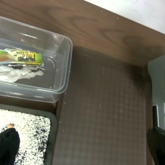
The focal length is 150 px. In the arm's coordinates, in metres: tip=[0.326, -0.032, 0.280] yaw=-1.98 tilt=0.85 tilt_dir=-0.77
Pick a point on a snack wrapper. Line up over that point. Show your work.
Snack wrapper: at (12, 57)
Spot straight below the gripper: (36, 132)
Error right in the image ≈ -0.074 m
Error up in the image ≈ 0.167 m
Image right, in the arm's axes = (cos(yaw), sin(yaw)) = (cos(-1.98), sin(-1.98)) = (-0.398, -0.917)
Image up, in the arm's axes = (-sin(yaw), cos(yaw)) = (0.917, -0.398)
Move = error right × image right + error up × image up = -0.074 × (-0.398, -0.917) + 0.167 × (0.917, -0.398) = (0.183, 0.001) m
New position = tip + move = (0.326, -0.032) + (0.183, 0.001) = (0.509, -0.031) m
Length of the move = √(0.183² + 0.001²) = 0.183 m
Lined up before moving (within 0.02 m)? 0.183 ≥ 0.02, so no
